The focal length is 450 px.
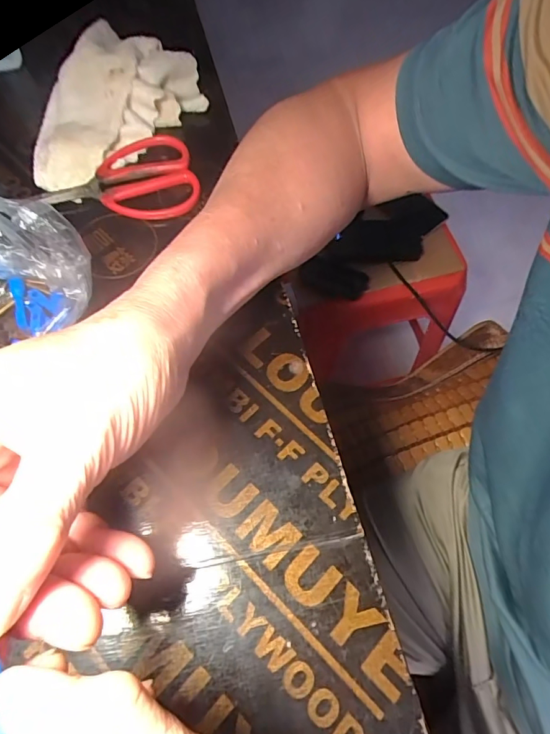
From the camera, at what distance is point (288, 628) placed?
23.5 cm

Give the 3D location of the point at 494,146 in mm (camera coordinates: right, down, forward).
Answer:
(134, -134, 272)

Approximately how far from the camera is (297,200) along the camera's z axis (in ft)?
0.93

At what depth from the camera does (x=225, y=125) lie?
43.4 cm

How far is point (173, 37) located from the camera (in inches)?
19.50

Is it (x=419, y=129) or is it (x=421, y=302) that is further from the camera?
(x=421, y=302)

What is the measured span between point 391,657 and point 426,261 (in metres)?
0.65

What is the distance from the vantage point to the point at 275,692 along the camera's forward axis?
223 mm

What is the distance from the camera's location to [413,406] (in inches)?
25.48

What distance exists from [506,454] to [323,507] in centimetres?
18.7

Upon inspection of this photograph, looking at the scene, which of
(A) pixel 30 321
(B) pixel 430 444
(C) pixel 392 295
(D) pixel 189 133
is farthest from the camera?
(C) pixel 392 295

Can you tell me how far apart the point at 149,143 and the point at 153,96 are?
0.04 metres

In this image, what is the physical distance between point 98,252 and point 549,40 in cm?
30.6

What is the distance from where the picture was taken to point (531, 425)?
12.97 inches

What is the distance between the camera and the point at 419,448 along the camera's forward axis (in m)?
0.60

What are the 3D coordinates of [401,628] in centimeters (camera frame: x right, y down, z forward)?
(12.9, 26.4, 45.1)

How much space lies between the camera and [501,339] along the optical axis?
0.72m

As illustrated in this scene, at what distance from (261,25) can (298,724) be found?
0.39m

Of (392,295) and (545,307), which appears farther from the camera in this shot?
(392,295)

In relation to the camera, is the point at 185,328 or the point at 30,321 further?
the point at 30,321

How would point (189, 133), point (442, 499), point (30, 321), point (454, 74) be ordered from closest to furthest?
point (454, 74), point (30, 321), point (189, 133), point (442, 499)

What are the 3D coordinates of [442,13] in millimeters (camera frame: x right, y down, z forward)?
(131, -275, 348)

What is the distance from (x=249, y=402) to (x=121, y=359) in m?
0.13
